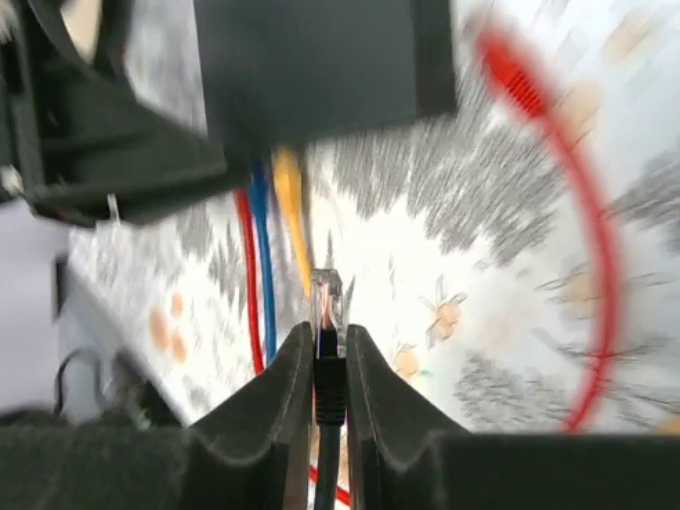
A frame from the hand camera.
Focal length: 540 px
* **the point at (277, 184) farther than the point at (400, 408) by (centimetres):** 20
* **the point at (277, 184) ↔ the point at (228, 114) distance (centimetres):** 5
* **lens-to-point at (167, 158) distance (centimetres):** 25
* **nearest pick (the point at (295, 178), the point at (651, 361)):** point at (651, 361)
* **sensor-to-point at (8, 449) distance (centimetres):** 3
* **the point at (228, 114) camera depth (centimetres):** 29
